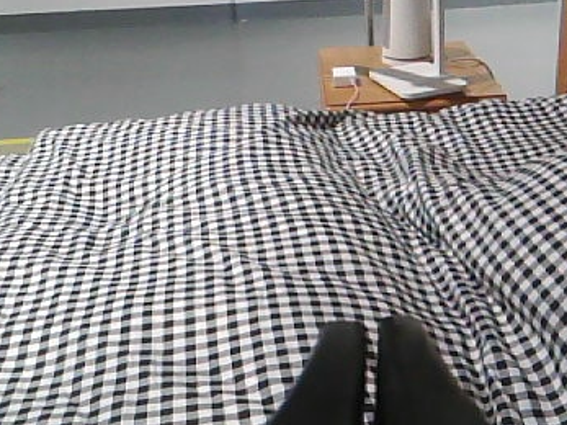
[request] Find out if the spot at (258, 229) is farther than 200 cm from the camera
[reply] no
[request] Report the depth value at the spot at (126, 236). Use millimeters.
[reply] roughly 1077 mm
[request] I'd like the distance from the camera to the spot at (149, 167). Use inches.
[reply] roughly 50.7 in
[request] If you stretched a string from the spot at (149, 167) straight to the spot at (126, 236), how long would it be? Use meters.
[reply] roughly 0.234 m
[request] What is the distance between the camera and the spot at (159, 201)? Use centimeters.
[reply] roughly 116.8 cm
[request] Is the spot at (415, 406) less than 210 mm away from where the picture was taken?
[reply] yes
